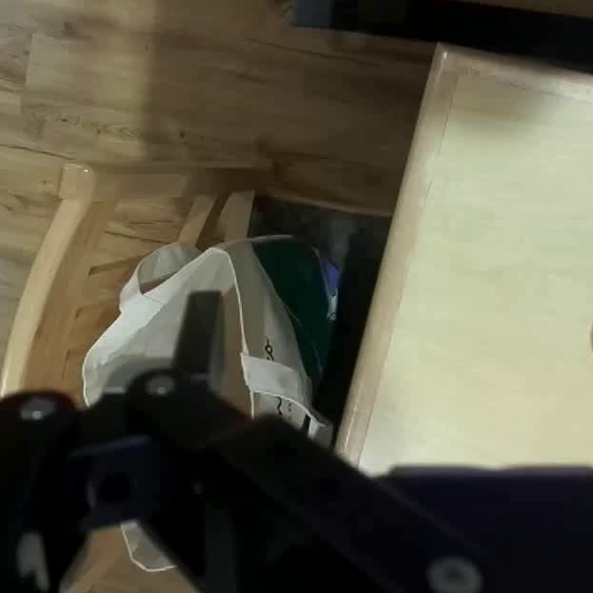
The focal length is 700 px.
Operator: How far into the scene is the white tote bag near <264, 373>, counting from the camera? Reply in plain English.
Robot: I'd estimate 25.5 inches.
